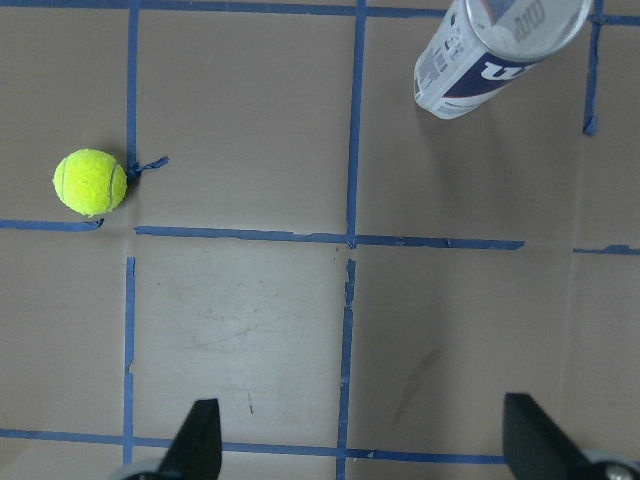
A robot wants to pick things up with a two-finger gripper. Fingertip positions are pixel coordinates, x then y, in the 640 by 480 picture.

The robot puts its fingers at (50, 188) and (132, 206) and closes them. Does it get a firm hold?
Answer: Yes

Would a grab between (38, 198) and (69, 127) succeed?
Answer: No

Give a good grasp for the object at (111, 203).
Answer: [[92, 225], [96, 139]]

